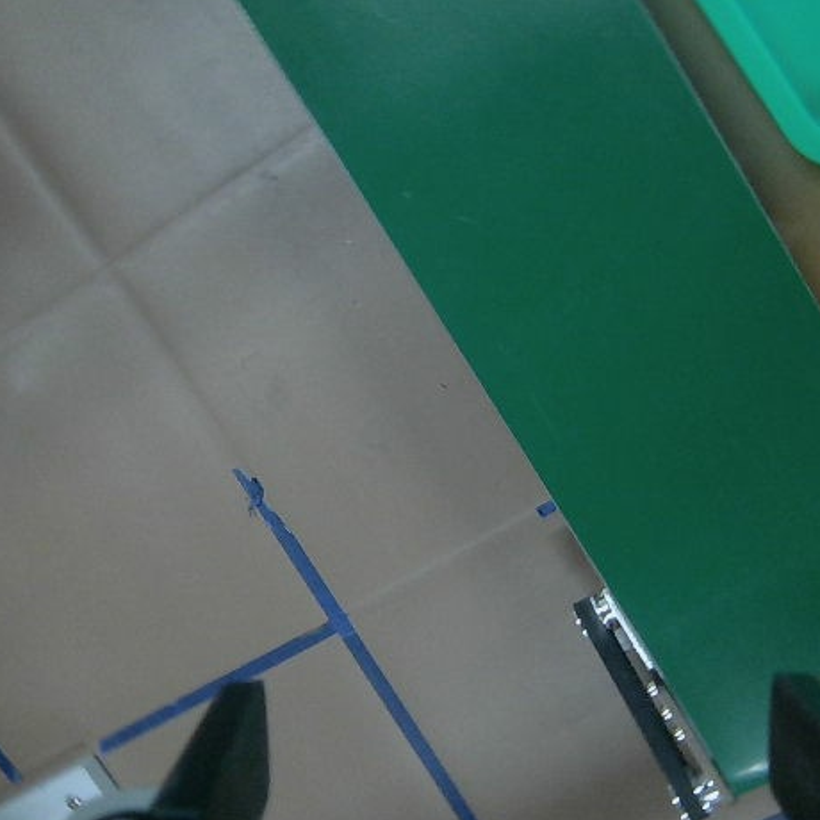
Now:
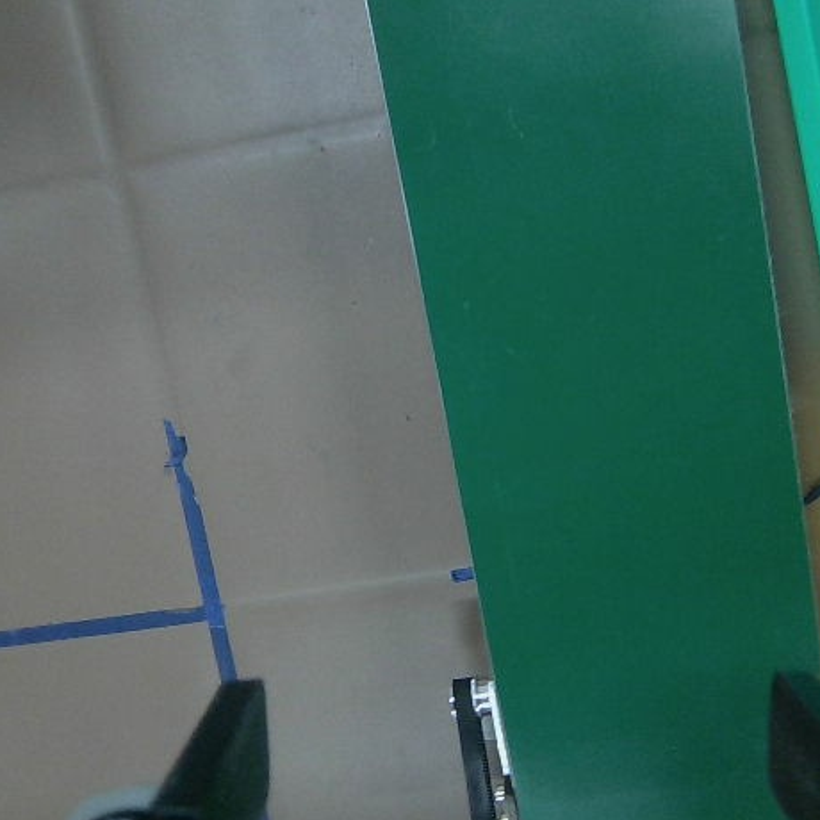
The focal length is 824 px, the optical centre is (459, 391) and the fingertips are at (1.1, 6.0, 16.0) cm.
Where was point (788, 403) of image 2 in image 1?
[779, 237]
